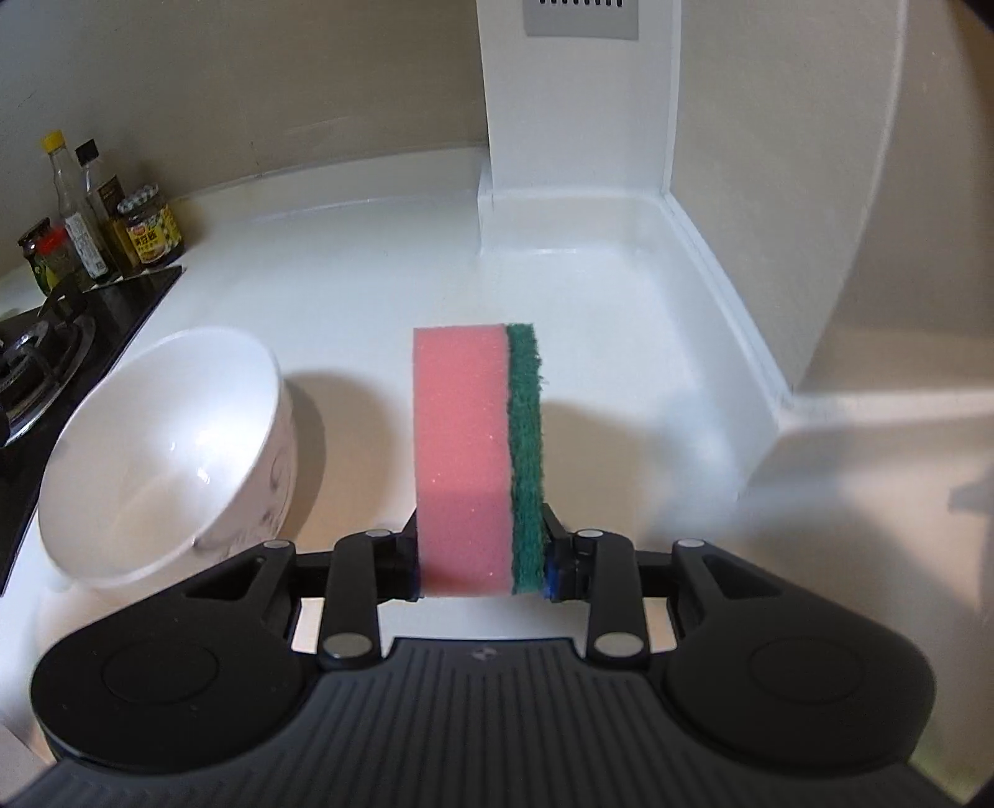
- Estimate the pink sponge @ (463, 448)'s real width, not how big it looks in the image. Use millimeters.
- 28mm
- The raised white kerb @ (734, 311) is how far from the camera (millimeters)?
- 227mm
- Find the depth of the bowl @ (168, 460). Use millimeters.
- 245mm
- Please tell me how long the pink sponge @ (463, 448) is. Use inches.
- 2.5in
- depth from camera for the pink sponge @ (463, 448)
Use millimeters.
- 103mm
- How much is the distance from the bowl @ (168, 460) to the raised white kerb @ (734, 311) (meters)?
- 0.348m
